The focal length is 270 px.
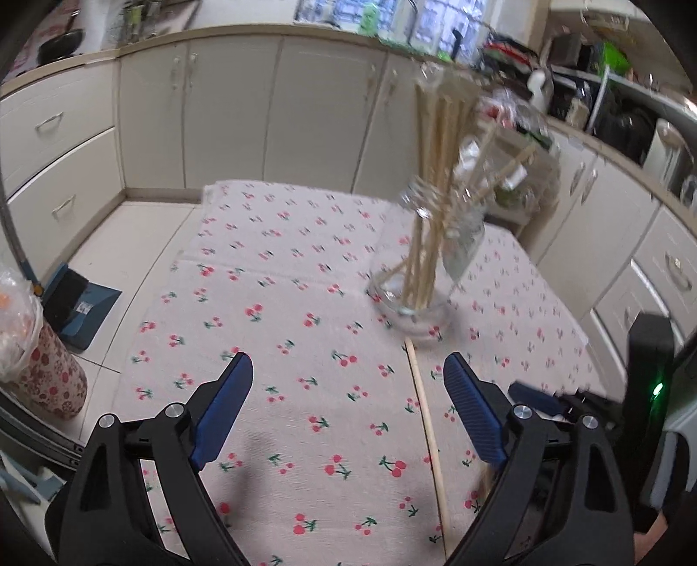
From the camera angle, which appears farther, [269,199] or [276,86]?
[276,86]

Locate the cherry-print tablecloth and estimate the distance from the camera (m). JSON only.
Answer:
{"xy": [284, 304], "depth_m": 0.216}

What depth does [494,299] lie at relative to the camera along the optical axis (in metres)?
0.286

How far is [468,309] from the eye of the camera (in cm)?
26.5

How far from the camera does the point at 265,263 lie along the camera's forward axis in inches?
9.68

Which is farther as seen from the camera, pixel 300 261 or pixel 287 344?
pixel 300 261

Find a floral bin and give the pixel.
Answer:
(47,378)

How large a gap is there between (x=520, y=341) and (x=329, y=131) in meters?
0.913

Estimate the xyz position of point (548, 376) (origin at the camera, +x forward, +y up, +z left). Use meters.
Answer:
(0.213, -0.099, -0.215)

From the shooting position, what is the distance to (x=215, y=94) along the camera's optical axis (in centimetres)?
71.5

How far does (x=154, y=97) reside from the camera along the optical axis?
25.72 inches

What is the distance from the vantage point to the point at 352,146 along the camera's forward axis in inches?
35.96

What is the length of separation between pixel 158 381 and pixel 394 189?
1.056 m

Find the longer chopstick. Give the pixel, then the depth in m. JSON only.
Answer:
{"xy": [427, 426], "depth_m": 0.163}

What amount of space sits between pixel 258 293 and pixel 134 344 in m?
0.113

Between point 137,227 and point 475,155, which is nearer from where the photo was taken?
point 475,155

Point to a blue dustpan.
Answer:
[78,309]

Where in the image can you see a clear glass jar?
[414,287]

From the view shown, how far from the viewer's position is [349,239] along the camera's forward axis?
1.007 feet

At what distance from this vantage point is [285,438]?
5.47 inches

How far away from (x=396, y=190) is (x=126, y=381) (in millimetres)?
1076

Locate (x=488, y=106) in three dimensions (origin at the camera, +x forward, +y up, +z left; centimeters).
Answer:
(64.9, 58.3, -46.7)
